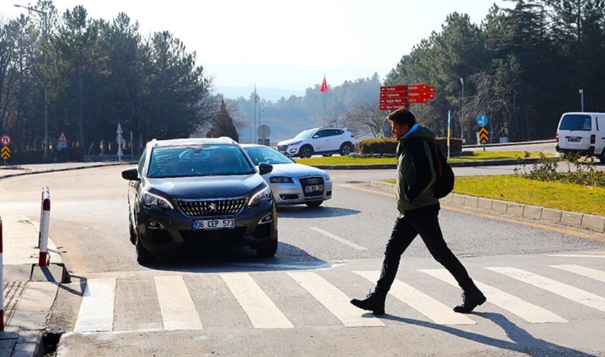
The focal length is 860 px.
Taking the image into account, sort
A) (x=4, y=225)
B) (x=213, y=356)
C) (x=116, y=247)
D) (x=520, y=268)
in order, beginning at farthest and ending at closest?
1. (x=4, y=225)
2. (x=116, y=247)
3. (x=520, y=268)
4. (x=213, y=356)

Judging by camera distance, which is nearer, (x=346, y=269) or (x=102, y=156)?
(x=346, y=269)

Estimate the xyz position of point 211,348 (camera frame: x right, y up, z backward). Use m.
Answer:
(-0.68, -1.27, -6.39)

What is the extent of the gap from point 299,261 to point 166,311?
11.5 feet

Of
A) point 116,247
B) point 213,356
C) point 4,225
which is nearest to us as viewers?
point 213,356

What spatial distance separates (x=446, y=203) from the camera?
18488 millimetres

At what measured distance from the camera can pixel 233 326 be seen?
7113mm

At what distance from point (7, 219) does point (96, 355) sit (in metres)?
10.8

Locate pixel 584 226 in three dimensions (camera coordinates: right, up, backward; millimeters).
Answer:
(4627, -788, -14028)

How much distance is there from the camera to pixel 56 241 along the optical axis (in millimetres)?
13342

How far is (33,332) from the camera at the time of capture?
6406 mm

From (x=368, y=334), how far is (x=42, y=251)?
15.7 ft

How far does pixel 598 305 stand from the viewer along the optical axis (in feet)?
25.6

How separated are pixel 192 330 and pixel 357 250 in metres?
5.21

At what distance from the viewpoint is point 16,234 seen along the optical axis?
13459 millimetres

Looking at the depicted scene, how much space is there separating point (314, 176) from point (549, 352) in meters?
11.6

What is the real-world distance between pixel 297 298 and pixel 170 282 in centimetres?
173

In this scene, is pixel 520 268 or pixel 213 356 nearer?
pixel 213 356

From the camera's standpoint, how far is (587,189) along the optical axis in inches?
708

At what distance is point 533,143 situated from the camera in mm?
60580

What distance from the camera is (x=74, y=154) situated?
253 feet

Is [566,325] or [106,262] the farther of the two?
[106,262]

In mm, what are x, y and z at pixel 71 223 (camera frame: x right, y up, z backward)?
(-4331, -854, -16068)
